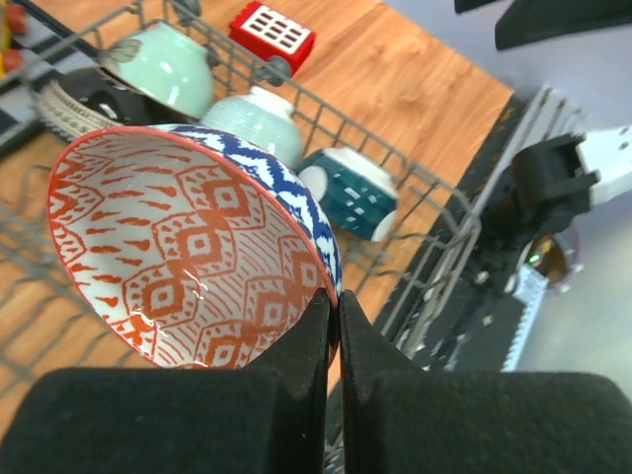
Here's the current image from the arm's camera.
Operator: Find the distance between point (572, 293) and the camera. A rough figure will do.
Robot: 53 cm
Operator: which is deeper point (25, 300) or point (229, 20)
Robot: point (229, 20)
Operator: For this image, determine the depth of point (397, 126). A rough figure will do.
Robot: 58 cm
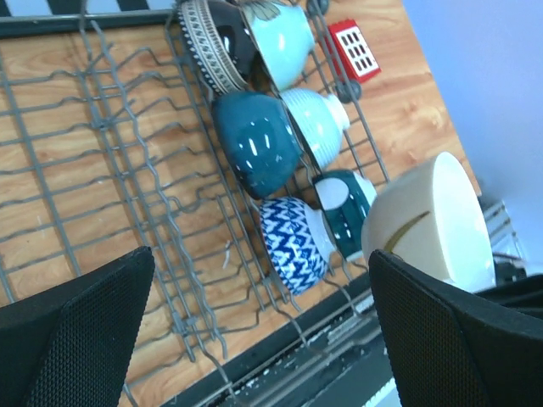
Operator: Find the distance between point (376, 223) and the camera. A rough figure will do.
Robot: 24 cm
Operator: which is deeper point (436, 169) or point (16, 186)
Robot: point (16, 186)
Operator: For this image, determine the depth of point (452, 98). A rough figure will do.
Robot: 76 cm
